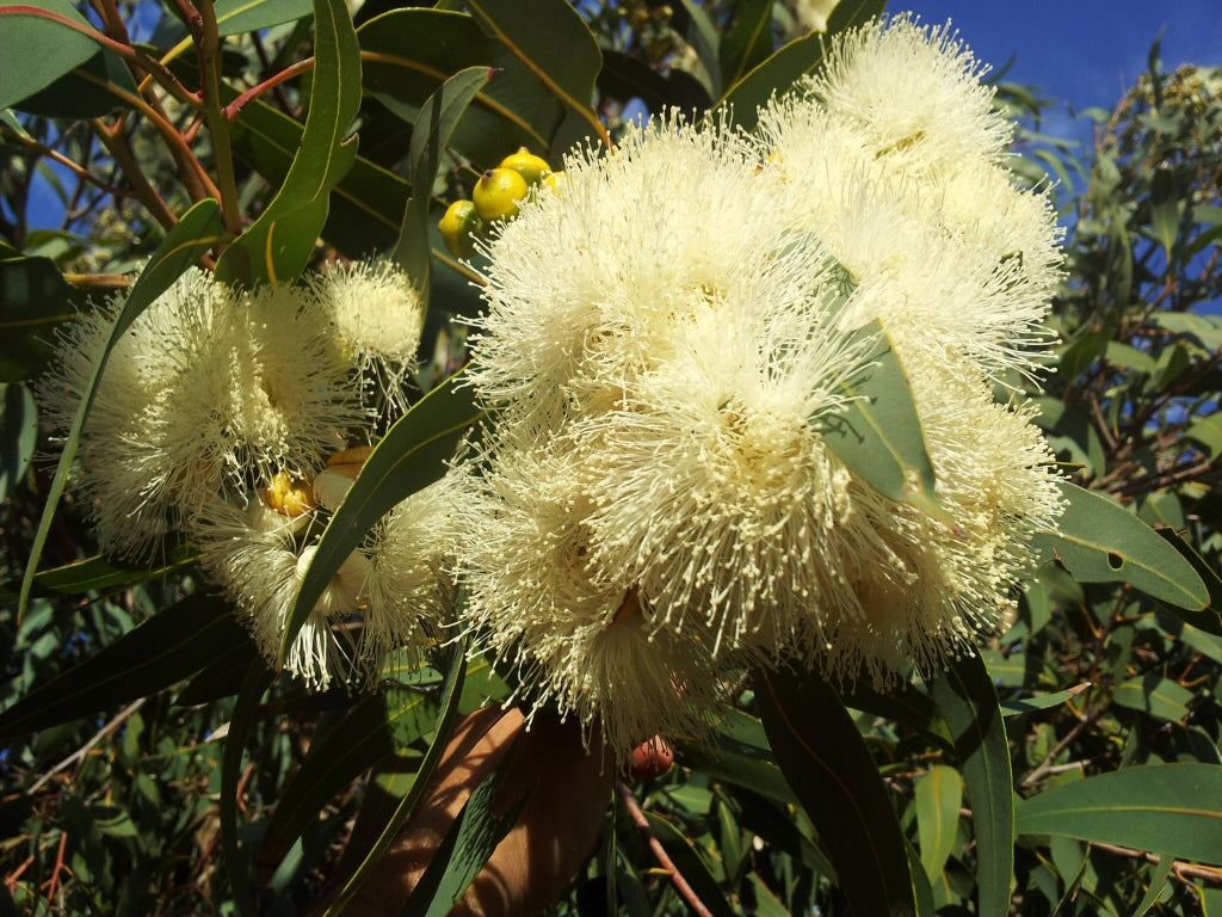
Q1. Which one is less deep in the scene, the cluster of yellow buds seen at [494, 199] or the narrow lance-shaped leaf seen at [139, 300]?
A1. The narrow lance-shaped leaf.

Q2. Depth reading at the cream-colored blossom seen at [197, 402] (centimetres)?
A2. Around 23.8 cm.

Q3. What's the camera's distance to the spot at [505, 320] (centimetres)?
A3. Around 21.8 cm.

Q4. From the camera, how far is the spot at [294, 308] (centimetres)?
A4. Around 24.9 cm.

Q5. Looking at this photo, what's the depth of the spot at [516, 461] (centimetres)?
A5. Around 22.2 cm.

Q6. Estimate the distance from the camera to the spot at [666, 370]. Use centimetres.
A6. Around 19.4 cm.

